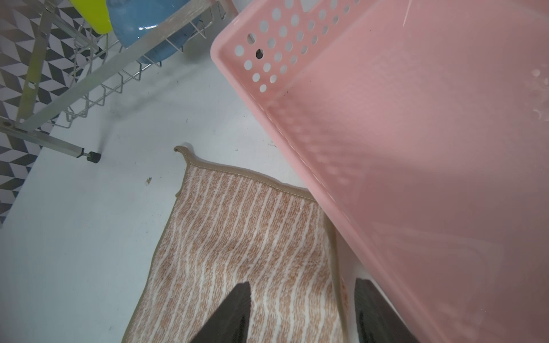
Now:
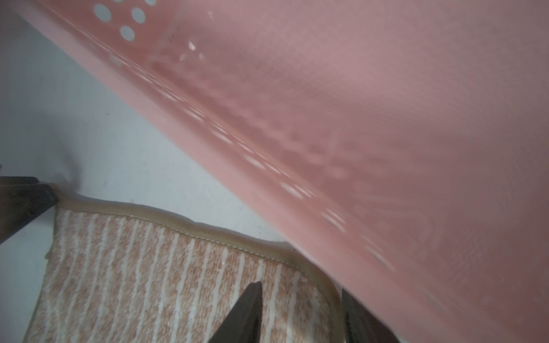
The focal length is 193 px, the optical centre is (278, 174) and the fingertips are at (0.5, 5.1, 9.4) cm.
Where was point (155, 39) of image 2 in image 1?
[276, 92]
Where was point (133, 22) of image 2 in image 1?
[269, 82]
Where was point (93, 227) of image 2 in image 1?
[211, 179]
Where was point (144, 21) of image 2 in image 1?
[274, 82]
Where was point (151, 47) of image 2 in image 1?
[272, 96]
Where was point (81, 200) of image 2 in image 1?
[204, 162]
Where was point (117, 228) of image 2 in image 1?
[228, 181]
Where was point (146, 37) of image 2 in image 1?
[271, 90]
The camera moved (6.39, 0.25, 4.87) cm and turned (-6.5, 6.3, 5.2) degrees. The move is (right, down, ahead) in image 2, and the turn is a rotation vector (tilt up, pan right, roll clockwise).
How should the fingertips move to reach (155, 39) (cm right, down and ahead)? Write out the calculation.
In image 1: (276, 92)
Lens distortion: small
Corrected for the turn = (276, 92) rotated by (6.5, -6.3, -5.2) degrees = (245, 65)
Parallax in x = 245 - 155 = 90 px
Pixels from centre = 245 - 278 = -33 px
Depth = (focal length * move right - pixels from centre * move ahead) / parallax = (193 * 6.39 - (-33) * 4.87) / 90 = (1233.27 - (-160.71)) / 90 = 1393.98 / 90 = 15.5 cm
Right of the camera ~ -10.0 cm
Down from the camera ~ -10.2 cm
Offset = (right, down, depth) - fingertips = (-10.0, -10.2, 15.5) - (0.5, 5.1, 9.4) = (-10.5, -15.3, 6.1) cm
Between the fingers? no
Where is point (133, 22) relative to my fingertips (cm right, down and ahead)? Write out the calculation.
In image 1: (269, 82)
Lens distortion: small
Corrected for the turn = (269, 82) rotated by (6.5, -6.3, -5.2) degrees = (236, 54)
Parallax in x = 236 - 133 = 103 px
Pixels from centre = 236 - 278 = -42 px
Depth = (focal length * move right - pixels from centre * move ahead) / parallax = (193 * 6.39 - (-42) * 4.87) / 103 = (1233.27 - (-204.54)) / 103 = 1437.81 / 103 = 14.0 cm
Right of the camera ~ -10.6 cm
Down from the camera ~ -10.3 cm
Offset = (right, down, depth) - fingertips = (-10.6, -10.3, 14.0) - (0.5, 5.1, 9.4) = (-11.1, -15.4, 4.6) cm
Between the fingers? no
